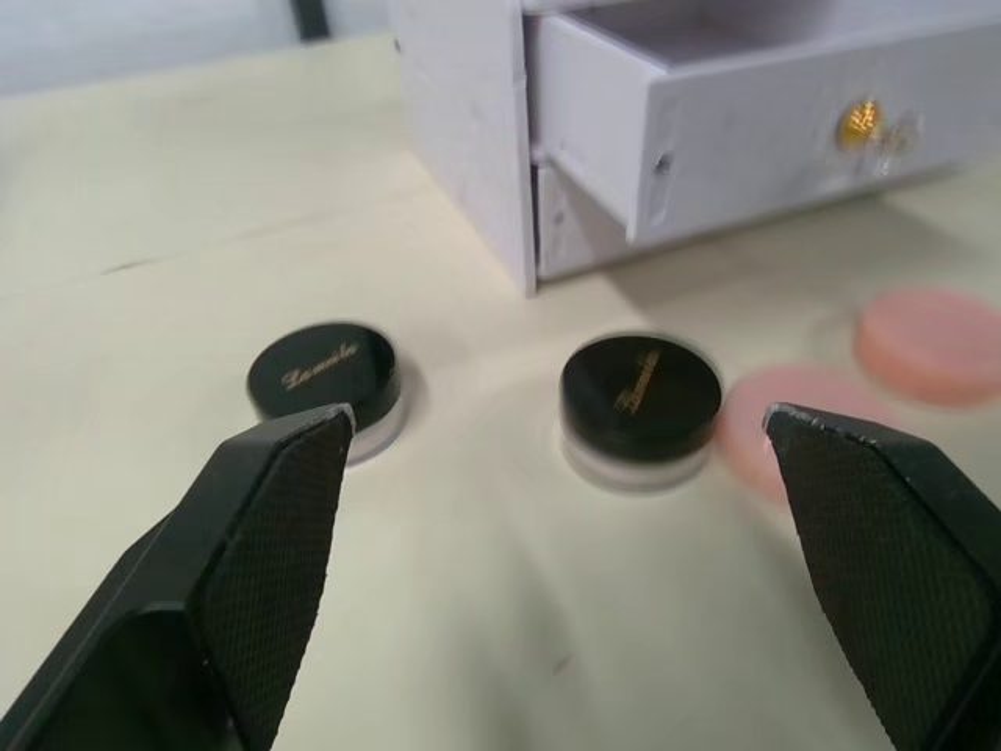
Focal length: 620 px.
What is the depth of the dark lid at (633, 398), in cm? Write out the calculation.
True size ≈ 5.1 cm
Opposite edges: (562, 398), (721, 398)
Size in pixels = 721 − 562 = 159 px
Distance = focal length × true size / size in pixels = 620 × 5.1 / 159 = 19.9 cm
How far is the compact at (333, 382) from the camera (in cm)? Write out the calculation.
True size ≈ 5.8 cm
Opposite edges: (267, 349), (404, 417)
Size in pixels = √((404 − 267)² + (417 − 349)²) = 153 px
Distance = focal length × true size / size in pixels = 620 × 5.8 / 153 = 23.5 cm
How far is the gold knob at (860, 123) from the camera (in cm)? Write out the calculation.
True size ≈ 1.4 cm
Opposite edges: (860, 102), (860, 149)
Size in pixels = 149 − 102 = 47 px
Distance = focal length × true size / size in pixels = 620 × 1.4 / 47 = 18.5 cm
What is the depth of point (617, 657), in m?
0.158
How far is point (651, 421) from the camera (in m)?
0.188
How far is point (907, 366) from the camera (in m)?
0.219
